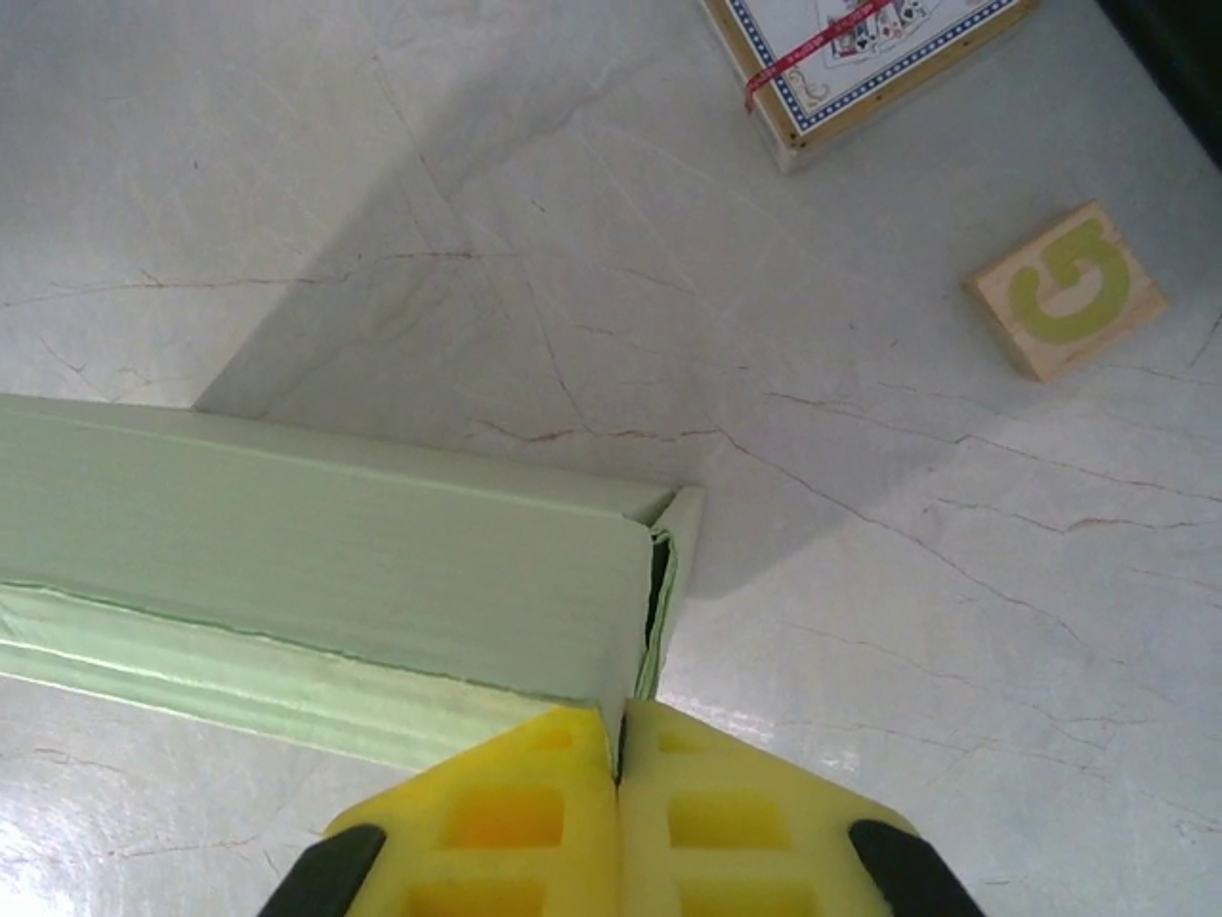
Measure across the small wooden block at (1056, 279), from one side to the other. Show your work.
Physical size ~ 2.9 cm
Edges: (1030, 239), (1101, 348)
Apparent size = sqrt((1101 - 1030)**2 + (348 - 239)**2) = 130 px
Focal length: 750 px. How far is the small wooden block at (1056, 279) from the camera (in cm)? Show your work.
Distance from the camera = focal length * physical size / apparent size = 750 * 2.9 / 130 = 16.7 cm
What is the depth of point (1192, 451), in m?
0.18
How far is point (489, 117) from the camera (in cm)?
19.7
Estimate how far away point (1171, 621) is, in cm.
18.6
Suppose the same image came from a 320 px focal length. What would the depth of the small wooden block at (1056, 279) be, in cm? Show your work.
Distance from the camera = focal length * physical size / apparent size = 320 * 2.9 / 130 = 7.1 cm
